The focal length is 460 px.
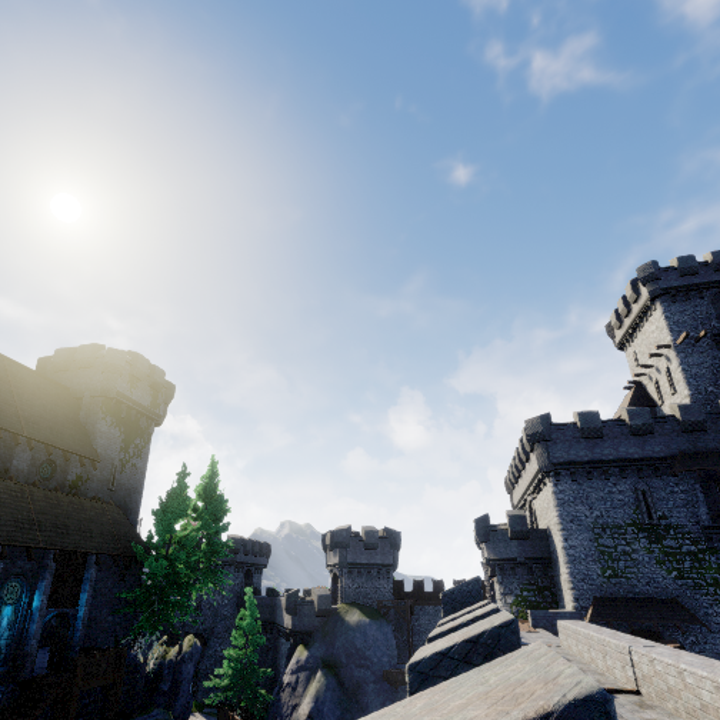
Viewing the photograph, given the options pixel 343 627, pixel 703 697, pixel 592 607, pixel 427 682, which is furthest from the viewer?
pixel 343 627

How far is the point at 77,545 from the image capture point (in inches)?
907

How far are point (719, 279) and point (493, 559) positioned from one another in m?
30.3

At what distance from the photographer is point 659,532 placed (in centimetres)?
2981

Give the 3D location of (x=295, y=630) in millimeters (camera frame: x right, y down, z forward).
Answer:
(-6177, 25377, 40261)

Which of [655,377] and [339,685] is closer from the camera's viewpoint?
[339,685]

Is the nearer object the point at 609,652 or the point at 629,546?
the point at 609,652

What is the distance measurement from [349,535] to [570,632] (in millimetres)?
28257

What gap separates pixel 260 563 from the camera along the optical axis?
59053 millimetres

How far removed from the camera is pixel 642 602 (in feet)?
92.3

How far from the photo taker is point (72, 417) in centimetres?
2956

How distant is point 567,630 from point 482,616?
13.9 meters

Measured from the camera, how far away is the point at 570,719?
1.41 m

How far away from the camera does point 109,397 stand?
3137 cm

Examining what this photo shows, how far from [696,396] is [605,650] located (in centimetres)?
3202

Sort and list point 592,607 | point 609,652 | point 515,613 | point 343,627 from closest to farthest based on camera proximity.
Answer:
point 609,652
point 592,607
point 515,613
point 343,627

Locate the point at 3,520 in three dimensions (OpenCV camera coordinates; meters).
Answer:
(-16.90, 7.64, 19.64)

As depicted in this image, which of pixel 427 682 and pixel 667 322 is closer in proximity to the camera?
pixel 427 682

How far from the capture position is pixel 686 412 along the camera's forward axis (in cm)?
3192

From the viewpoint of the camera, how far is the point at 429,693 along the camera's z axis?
7.98 feet

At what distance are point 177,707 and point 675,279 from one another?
166 ft

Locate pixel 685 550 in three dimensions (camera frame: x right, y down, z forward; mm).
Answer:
(19804, 11929, 29117)

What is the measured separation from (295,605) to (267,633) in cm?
1257
